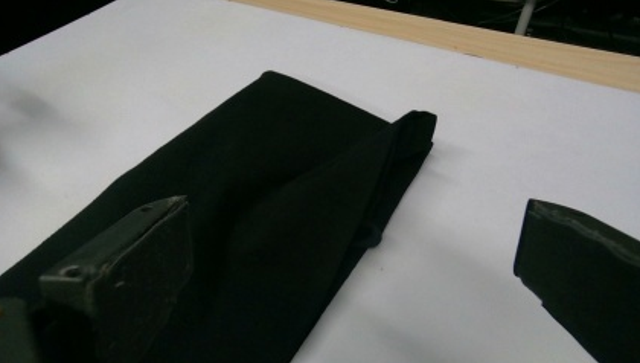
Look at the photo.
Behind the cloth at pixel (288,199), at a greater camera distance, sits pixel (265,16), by 20 cm.
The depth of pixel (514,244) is 20 cm.
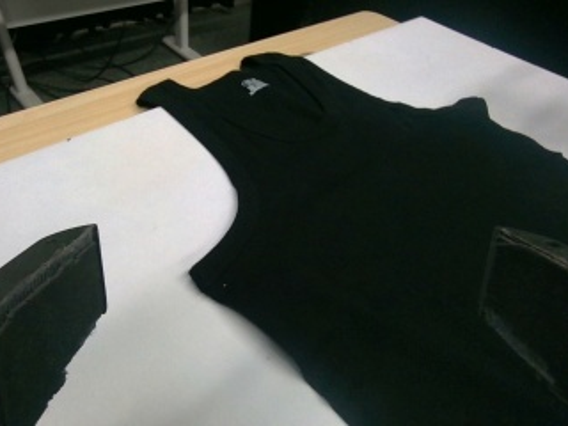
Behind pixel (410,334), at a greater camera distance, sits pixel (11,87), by 116 cm.
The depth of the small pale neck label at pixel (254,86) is 41 cm.
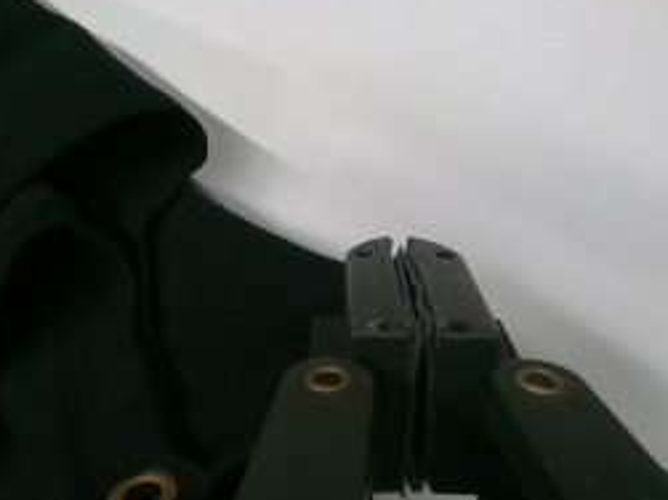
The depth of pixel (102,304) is 18 cm.
